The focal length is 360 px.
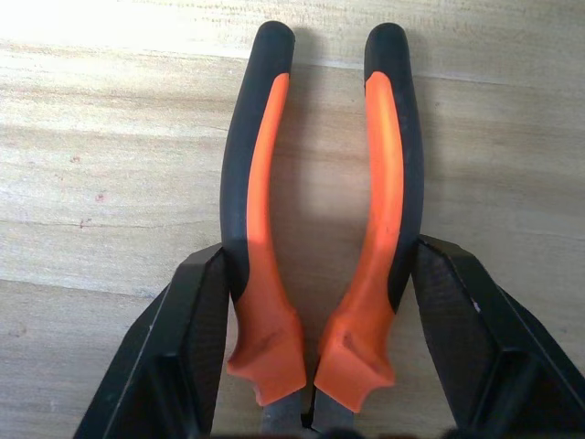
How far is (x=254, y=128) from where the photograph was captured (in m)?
0.09

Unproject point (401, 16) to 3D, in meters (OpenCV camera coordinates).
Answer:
(0.039, -0.070, 0.123)

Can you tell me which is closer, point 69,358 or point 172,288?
point 172,288

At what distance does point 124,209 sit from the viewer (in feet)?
0.37

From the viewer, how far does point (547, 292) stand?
10.9 cm

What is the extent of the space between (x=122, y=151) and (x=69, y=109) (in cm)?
2.3

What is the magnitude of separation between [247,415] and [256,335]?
35mm

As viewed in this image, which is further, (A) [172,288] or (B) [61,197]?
(B) [61,197]

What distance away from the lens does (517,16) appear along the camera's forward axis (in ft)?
0.41

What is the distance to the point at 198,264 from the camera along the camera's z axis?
0.08 metres

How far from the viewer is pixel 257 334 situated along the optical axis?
0.09 metres

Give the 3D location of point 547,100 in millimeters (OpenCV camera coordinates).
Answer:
(87, -40, 120)

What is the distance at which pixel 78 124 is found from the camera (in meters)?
0.12

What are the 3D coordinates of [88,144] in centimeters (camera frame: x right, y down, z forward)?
(-6.5, -2.5, 11.5)

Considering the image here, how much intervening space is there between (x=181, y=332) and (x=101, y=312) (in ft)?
0.19

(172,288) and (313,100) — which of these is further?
(313,100)

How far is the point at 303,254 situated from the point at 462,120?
70 millimetres

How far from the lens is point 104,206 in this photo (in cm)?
11.2

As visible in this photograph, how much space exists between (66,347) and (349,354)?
0.08 metres

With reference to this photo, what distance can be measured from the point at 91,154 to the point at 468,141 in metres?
0.12

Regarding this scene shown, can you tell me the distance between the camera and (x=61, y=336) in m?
0.10
